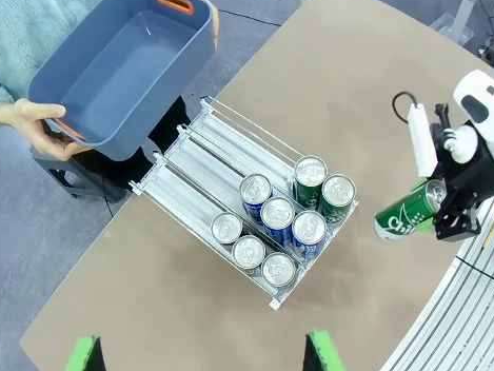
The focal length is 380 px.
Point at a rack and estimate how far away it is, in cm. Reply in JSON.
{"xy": [193, 182], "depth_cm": 76.0}
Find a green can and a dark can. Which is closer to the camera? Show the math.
Green can: pixel (396, 222), depth ≈ 49.4 cm
Dark can: pixel (256, 186), depth ≈ 58.1 cm
Comparison: 49.4 < 58.1
Closer: green can
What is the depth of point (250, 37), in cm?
191.5
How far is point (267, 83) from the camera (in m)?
0.78
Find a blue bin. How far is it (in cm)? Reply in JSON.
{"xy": [117, 73], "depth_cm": 62.7}
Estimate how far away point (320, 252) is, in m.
0.65
